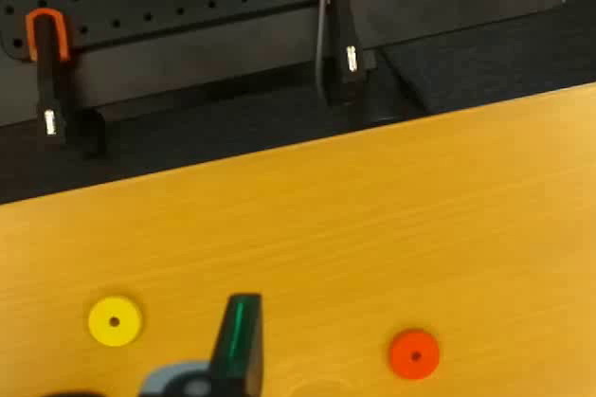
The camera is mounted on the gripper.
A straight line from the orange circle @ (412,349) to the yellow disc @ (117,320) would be 21.5cm long.
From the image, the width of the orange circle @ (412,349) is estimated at 3.6cm.
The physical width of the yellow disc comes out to 3.8cm.
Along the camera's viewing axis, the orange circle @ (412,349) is 51.1cm out.
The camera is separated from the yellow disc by 49.9cm.
